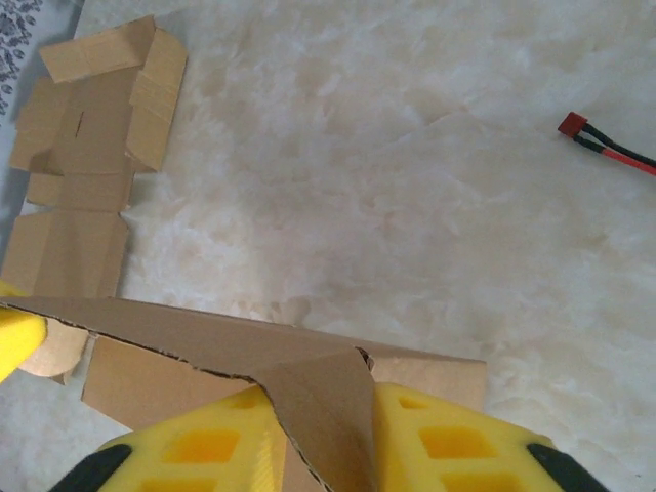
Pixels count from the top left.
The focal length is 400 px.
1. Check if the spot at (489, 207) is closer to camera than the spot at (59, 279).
yes
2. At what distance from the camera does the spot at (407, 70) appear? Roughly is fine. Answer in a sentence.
From the lens, the spot at (407, 70) is about 33 cm away.
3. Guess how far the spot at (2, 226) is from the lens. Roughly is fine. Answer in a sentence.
The spot at (2, 226) sits 63 cm from the camera.
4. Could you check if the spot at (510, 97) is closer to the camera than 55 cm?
yes
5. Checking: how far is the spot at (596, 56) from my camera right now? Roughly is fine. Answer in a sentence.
The spot at (596, 56) has a depth from the camera of 26 cm.
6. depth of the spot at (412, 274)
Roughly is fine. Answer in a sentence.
The range from the camera to the spot at (412, 274) is 29 cm.
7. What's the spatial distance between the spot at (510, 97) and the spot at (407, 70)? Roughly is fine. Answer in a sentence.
The vector from the spot at (510, 97) to the spot at (407, 70) has a length of 9 cm.
